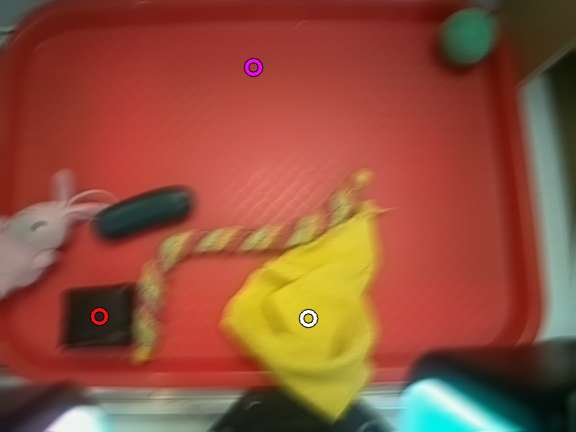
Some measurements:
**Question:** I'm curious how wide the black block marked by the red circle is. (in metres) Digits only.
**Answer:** 0.05

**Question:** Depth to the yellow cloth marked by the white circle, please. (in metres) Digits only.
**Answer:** 0.26

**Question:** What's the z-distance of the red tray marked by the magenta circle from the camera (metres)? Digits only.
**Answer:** 0.30

